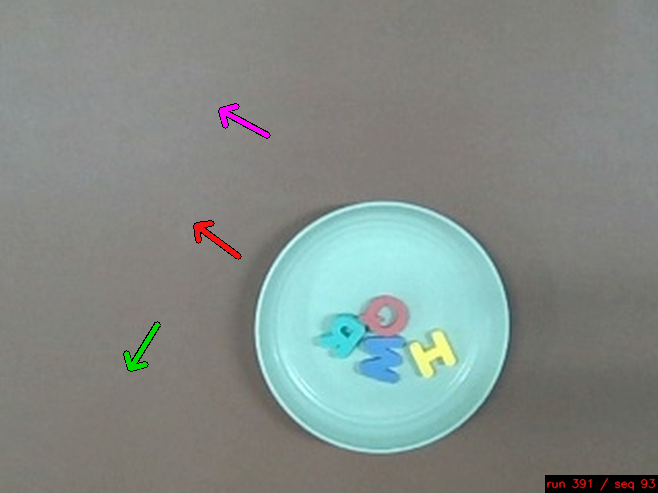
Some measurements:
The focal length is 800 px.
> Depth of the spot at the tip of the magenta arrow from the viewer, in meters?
0.628
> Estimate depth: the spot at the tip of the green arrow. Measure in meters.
0.641
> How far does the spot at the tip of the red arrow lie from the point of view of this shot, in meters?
0.634
